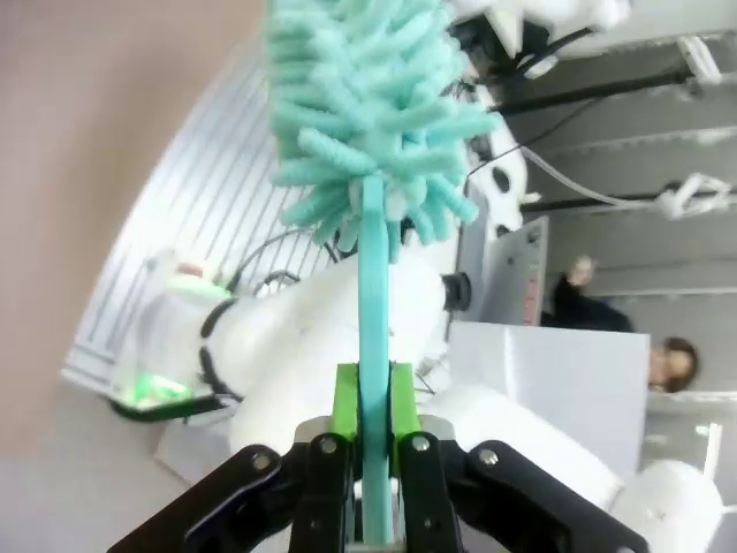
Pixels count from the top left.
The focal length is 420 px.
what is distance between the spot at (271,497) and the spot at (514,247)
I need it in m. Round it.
Around 1.09m.

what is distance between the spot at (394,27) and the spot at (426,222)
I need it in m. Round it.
Around 0.08m.

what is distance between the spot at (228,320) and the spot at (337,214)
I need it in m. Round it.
Around 0.30m.

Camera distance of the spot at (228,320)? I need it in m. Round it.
The spot at (228,320) sits about 0.42m away.

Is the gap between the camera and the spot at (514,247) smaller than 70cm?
No.

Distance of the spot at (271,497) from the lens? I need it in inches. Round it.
Estimated at 4in.

